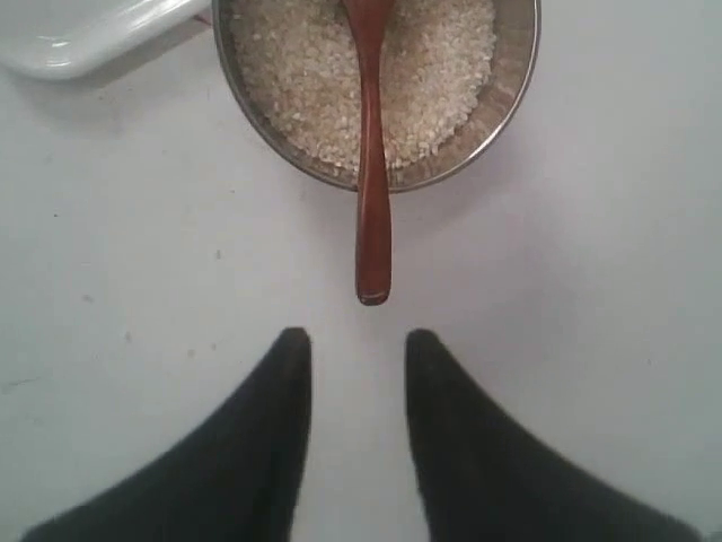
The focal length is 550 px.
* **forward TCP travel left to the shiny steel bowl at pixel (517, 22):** 18 cm.
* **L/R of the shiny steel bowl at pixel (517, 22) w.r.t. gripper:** Right.
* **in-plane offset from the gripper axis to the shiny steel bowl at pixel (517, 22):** Right by 8 cm; up by 8 cm.
